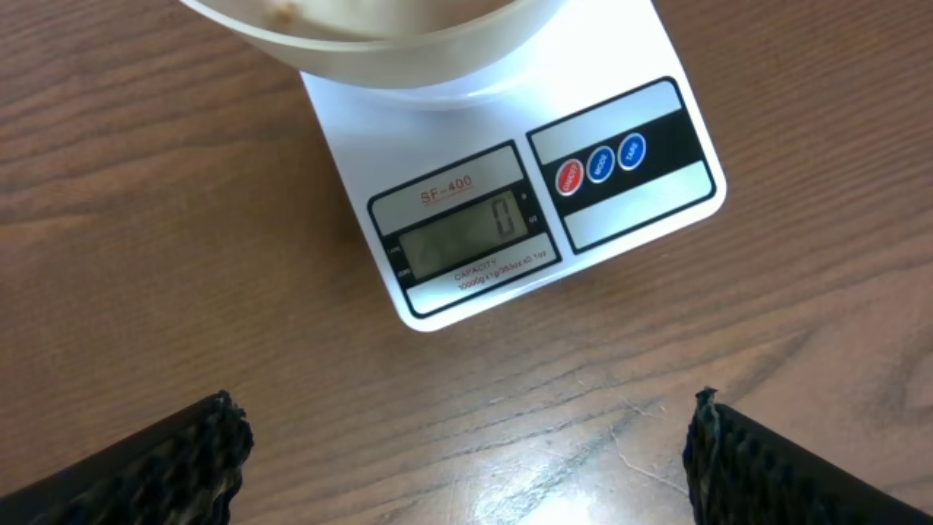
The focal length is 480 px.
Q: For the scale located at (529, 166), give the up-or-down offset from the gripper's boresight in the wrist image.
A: up 21 mm
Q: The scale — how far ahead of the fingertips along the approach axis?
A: 125 mm
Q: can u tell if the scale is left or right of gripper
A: right
